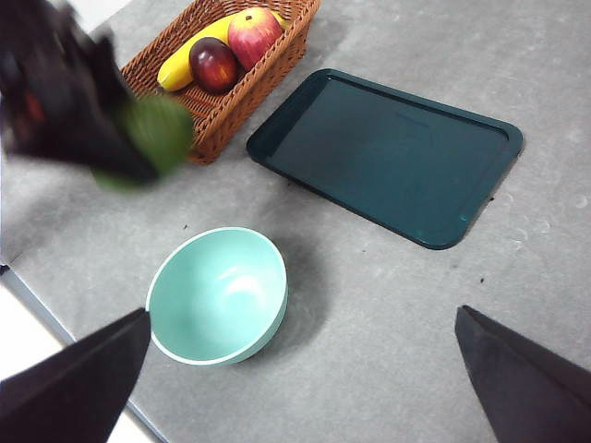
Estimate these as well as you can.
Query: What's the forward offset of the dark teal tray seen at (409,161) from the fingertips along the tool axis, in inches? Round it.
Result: 13
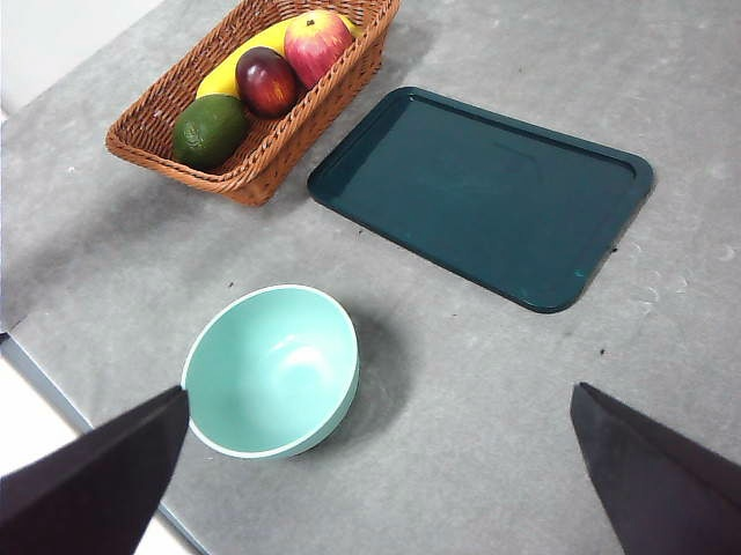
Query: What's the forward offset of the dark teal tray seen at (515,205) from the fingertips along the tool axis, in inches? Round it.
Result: 13
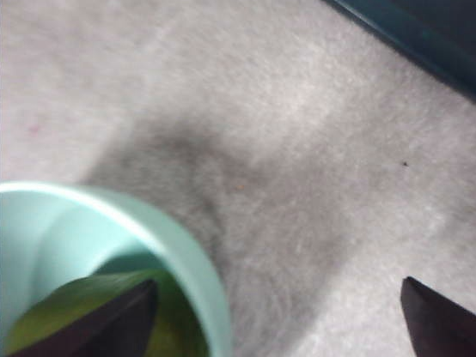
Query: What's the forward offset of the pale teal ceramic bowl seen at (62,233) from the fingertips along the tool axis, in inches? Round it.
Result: 2
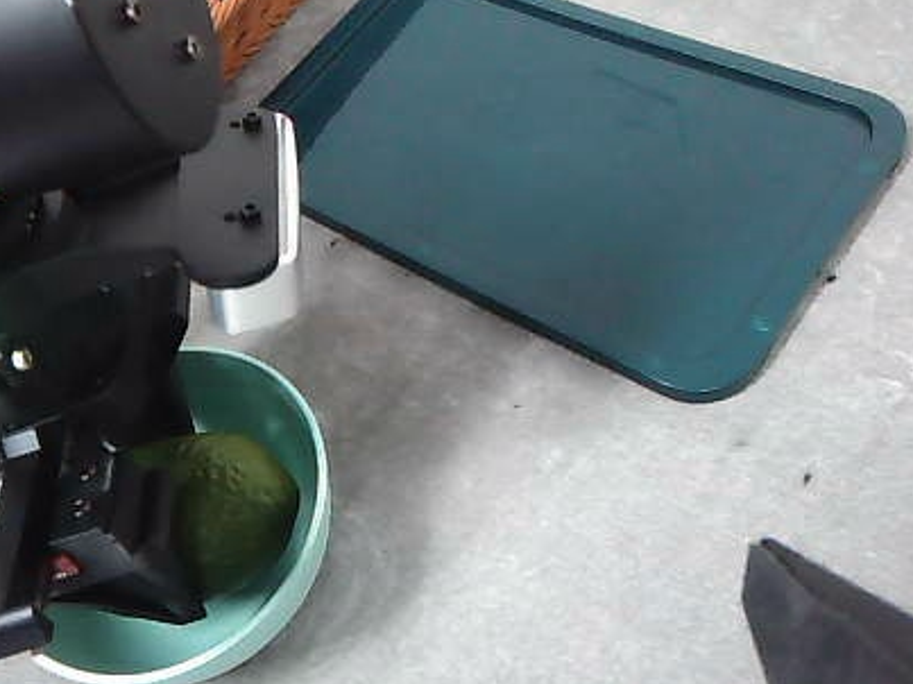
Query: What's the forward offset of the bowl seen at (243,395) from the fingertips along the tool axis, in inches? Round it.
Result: 9
